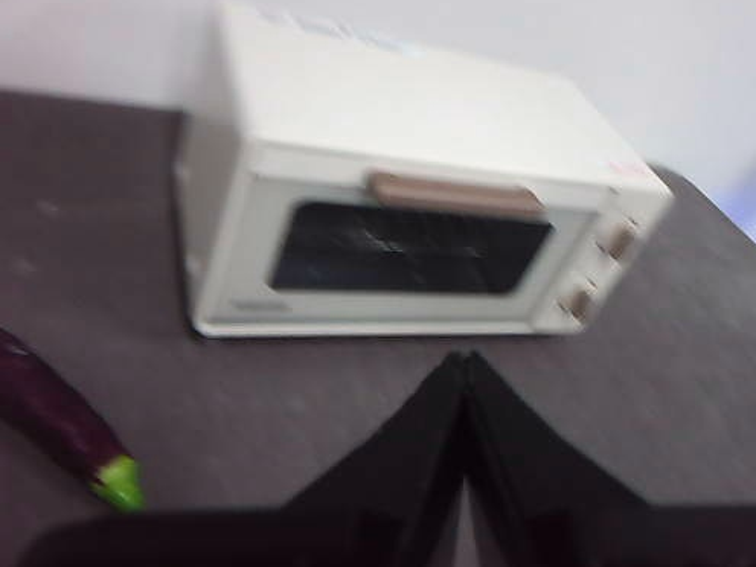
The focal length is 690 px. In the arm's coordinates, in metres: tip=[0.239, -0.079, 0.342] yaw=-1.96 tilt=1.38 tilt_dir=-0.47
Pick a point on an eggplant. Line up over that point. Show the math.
Eggplant: at (48, 410)
Where the gripper would land: below the picture
Offset right in the picture ≈ -0.150 m
Offset up in the picture ≈ 0.201 m
Picture right, in the arm's axes = (cos(yaw), sin(yaw)) = (cos(-1.96), sin(-1.96)) = (-0.379, -0.925)
Picture up, in the arm's axes = (-sin(yaw), cos(yaw)) = (0.925, -0.379)
Move = offset right · picture right + offset up · picture up = -0.150 · (-0.379, -0.925) + 0.201 · (0.925, -0.379) = (0.243, 0.063) m
Target = tip + move = (0.239, -0.079) + (0.243, 0.063) = (0.482, -0.016) m
Length of the move = √(0.243² + 0.063²) = 0.251 m
Lined up before the move (within 0.02 m)? 0.251 ≥ 0.02, so no
